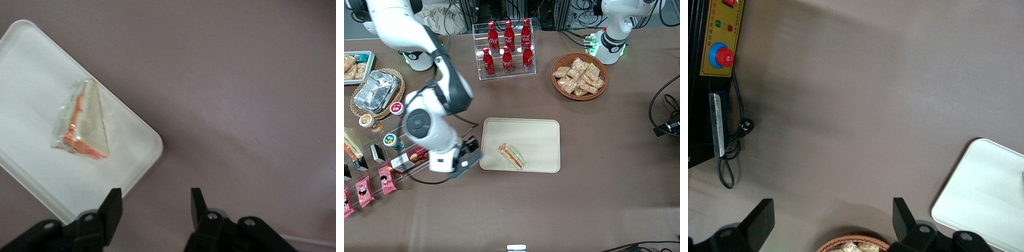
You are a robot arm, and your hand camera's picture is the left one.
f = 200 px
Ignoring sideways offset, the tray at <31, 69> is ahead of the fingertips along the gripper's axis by 26.0 cm.
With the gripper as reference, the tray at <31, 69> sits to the left.
